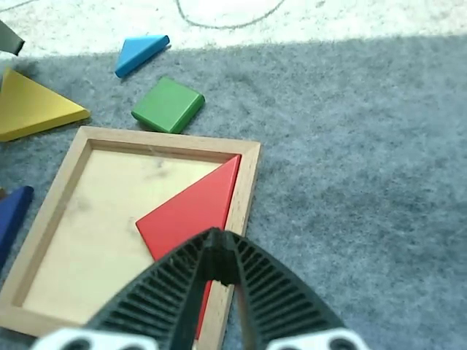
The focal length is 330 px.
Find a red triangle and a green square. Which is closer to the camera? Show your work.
Red triangle: at (198, 208), depth ≈ 17.4 cm
Green square: at (168, 107), depth ≈ 21.0 cm
Comparison: 17.4 < 21.0
Answer: red triangle
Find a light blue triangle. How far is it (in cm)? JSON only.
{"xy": [139, 49], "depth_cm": 24.0}
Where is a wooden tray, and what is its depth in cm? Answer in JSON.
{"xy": [83, 249], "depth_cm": 18.1}
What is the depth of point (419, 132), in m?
0.18
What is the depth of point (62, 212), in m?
0.19
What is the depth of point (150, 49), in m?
0.24
